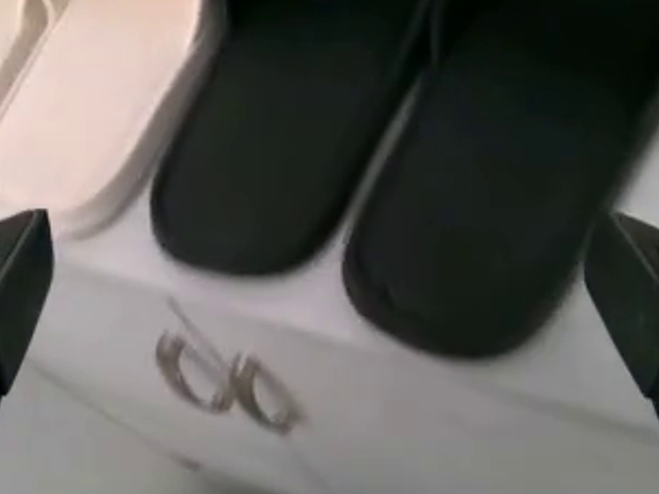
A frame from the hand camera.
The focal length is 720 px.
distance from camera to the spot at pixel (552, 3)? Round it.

12 in.

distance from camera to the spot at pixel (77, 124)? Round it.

14 in.

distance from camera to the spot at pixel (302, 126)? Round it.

12 in.

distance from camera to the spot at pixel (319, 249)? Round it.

12 in.

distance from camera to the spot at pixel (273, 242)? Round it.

12 in.

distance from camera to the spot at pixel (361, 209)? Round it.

12 in.

